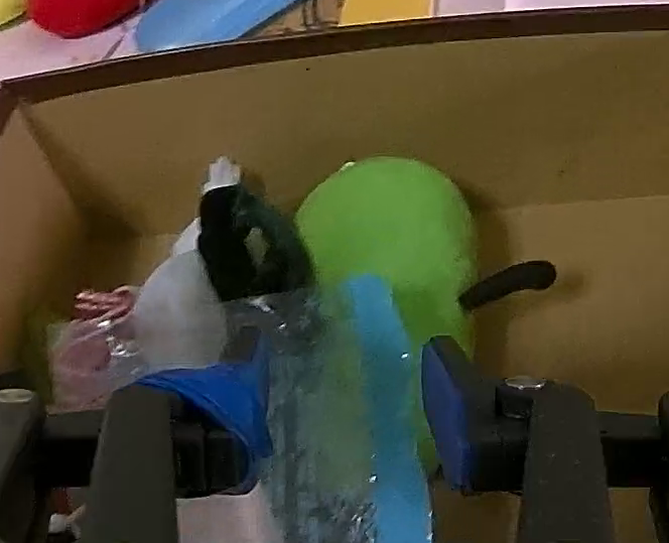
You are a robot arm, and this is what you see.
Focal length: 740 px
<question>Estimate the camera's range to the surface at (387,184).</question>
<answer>approximately 28.0 cm</answer>
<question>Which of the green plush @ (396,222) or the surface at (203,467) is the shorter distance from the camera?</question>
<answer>the surface at (203,467)</answer>
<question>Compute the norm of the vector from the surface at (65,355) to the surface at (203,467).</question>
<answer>approximately 21.1 cm</answer>
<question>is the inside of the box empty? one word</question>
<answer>no</answer>
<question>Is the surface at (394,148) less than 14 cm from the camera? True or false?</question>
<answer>false</answer>
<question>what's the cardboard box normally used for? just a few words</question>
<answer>storing or shipping things</answer>
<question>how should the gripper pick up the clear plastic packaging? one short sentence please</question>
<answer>pinch it gently by an edge so the thin plastic doesn't tear or slip.</answer>
